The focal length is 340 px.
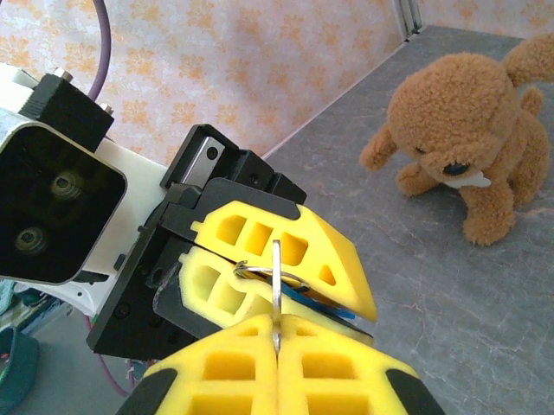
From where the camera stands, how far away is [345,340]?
76 mm

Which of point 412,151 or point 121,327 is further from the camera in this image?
point 412,151

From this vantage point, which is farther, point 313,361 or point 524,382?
point 524,382

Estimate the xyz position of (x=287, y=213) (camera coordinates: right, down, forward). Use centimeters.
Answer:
(0.2, 0.3, 11.5)

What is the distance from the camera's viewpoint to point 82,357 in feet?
2.089

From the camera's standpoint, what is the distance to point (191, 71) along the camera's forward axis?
0.661 m

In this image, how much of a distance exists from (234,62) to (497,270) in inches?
23.00

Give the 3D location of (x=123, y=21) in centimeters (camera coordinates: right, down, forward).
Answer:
(-26.9, -31.4, 57.3)

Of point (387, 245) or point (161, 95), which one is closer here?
point (387, 245)

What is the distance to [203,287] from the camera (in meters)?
0.120

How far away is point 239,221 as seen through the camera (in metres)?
0.124

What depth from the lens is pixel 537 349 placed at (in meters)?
0.326

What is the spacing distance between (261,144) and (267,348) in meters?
0.763

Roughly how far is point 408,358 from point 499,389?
8.6cm

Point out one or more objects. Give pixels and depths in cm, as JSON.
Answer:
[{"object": "brown teddy bear", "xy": [463, 129], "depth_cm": 30.5}, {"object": "blue key", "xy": [325, 303], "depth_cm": 10.3}]

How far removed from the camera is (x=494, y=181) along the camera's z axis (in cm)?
37.2

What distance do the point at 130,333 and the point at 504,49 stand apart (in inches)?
28.22

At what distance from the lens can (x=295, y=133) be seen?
0.750 metres
